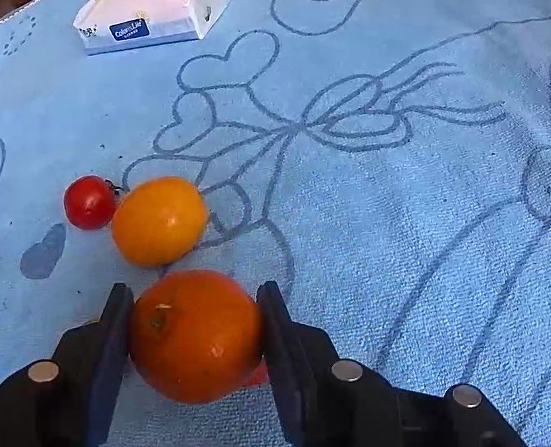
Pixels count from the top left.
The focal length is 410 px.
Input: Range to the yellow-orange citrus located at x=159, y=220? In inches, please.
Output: approx. 6.5 in
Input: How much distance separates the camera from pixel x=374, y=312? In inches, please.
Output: approx. 6.0 in
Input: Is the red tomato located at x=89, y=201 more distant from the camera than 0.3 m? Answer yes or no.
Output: no
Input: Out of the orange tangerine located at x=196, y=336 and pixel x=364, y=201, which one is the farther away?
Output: pixel x=364, y=201
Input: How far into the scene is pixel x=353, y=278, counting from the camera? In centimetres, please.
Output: approx. 16.2 cm
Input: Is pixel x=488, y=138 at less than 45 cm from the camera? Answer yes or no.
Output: yes
